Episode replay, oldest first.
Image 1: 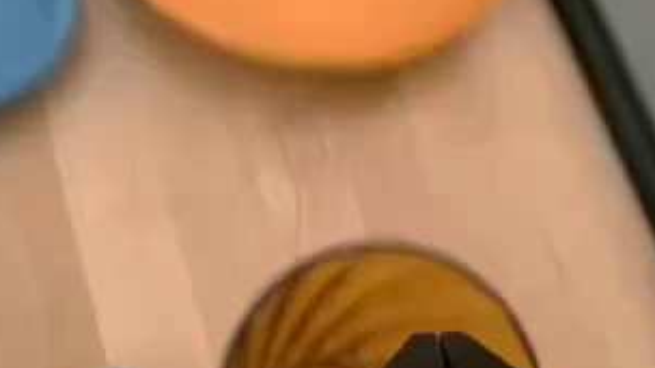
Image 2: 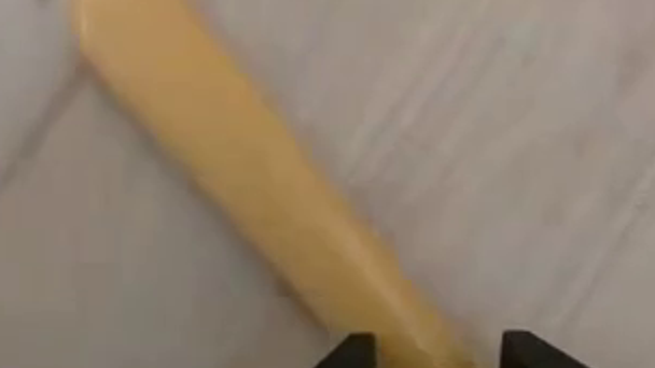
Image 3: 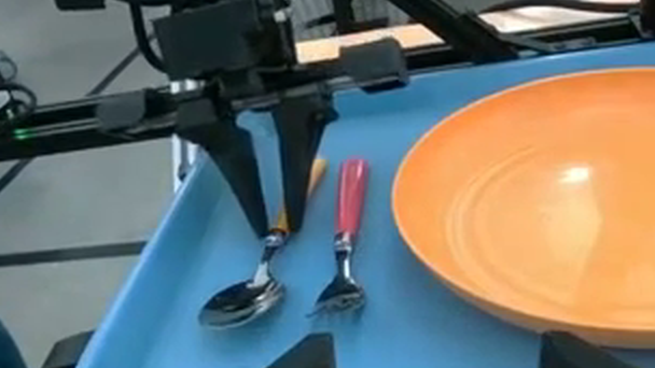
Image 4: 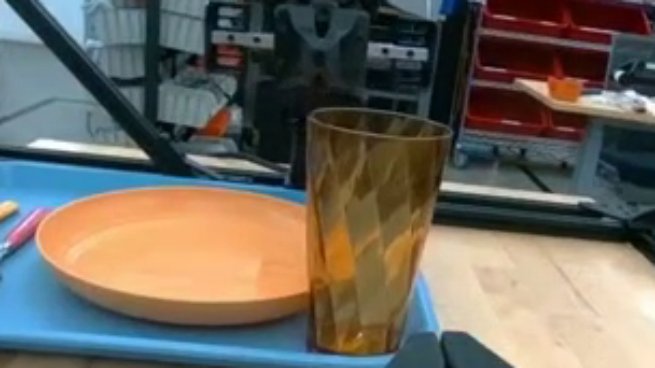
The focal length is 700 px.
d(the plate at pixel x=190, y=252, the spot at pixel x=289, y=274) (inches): 3.4
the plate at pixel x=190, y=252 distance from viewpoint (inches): 22.4
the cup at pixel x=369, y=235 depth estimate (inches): 15.6
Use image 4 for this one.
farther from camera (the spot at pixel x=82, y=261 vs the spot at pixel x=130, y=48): spot at pixel x=130, y=48
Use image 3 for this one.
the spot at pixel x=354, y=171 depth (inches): 17.9
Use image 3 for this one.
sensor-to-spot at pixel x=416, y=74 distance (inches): 20.6
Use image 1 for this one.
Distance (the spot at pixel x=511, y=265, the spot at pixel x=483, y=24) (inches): 5.6
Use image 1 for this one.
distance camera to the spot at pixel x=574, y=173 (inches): 14.9
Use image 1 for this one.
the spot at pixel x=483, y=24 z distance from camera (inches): 16.0
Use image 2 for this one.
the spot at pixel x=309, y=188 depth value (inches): 4.2
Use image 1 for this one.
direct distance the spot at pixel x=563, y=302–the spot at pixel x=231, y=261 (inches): 6.7
